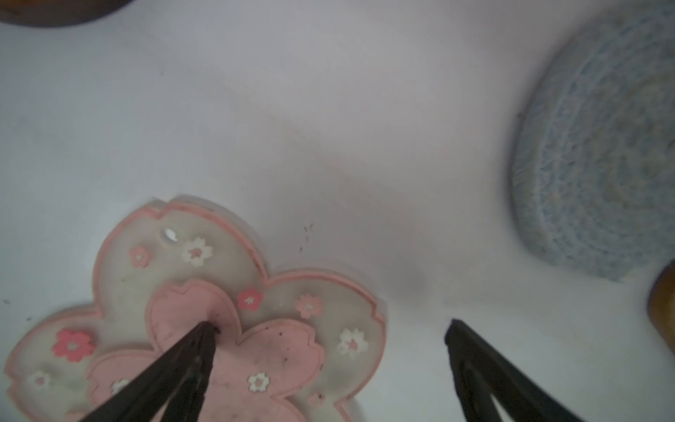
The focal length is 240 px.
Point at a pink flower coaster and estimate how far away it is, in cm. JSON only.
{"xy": [179, 268], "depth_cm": 9.2}
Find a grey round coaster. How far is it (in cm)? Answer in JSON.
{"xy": [594, 180], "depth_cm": 9.4}
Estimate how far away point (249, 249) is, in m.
0.093
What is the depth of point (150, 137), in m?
0.081
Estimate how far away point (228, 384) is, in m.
0.106
